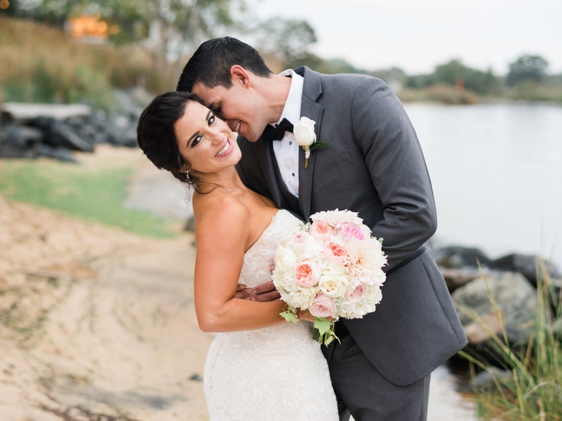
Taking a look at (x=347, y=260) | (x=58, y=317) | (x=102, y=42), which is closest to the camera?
(x=347, y=260)

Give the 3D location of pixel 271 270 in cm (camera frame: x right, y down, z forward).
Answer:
(-3, 23, 233)

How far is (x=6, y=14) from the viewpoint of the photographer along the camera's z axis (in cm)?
2393

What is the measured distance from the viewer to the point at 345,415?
2.70m

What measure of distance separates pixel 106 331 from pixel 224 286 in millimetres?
3634

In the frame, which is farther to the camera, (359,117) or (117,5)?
(117,5)

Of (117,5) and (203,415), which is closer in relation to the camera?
(203,415)

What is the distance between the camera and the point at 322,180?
7.61 feet

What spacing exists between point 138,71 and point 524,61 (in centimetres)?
1851

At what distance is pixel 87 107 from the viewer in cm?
1634

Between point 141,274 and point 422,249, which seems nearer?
point 422,249

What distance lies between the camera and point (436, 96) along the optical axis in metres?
33.8

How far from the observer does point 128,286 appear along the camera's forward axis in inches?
260

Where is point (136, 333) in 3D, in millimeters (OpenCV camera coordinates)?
(-1288, 1098, 5573)

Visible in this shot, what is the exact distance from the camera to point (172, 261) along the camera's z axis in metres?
7.61

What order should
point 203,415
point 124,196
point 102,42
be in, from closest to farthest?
1. point 203,415
2. point 124,196
3. point 102,42

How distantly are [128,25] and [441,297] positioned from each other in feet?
69.7

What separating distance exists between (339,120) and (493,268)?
804cm

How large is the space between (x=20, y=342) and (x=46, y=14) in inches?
920

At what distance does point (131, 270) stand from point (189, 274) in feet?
2.18

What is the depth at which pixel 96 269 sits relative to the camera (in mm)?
6943

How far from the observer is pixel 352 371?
7.96 feet

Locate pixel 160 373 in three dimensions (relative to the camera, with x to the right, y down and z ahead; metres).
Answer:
(-0.94, 1.27, 4.87)
